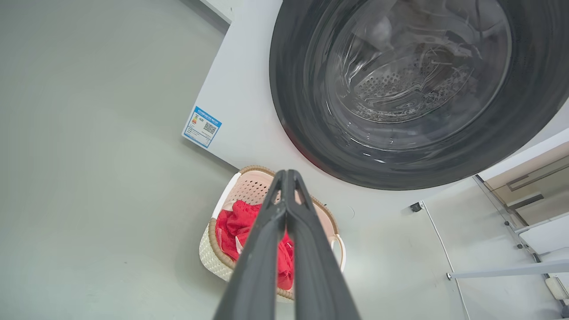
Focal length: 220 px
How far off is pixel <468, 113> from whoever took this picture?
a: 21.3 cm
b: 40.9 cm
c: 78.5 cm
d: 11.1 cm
b
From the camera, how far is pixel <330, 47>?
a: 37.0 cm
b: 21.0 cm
a
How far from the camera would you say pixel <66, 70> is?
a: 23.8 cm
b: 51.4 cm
b
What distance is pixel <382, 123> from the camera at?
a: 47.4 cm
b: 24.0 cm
a
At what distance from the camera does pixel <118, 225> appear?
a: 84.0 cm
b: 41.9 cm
b
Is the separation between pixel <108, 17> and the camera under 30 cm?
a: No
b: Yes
a
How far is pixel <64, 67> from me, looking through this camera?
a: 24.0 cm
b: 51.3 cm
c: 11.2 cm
b
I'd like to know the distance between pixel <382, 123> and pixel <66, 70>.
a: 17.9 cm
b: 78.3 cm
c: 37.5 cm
b
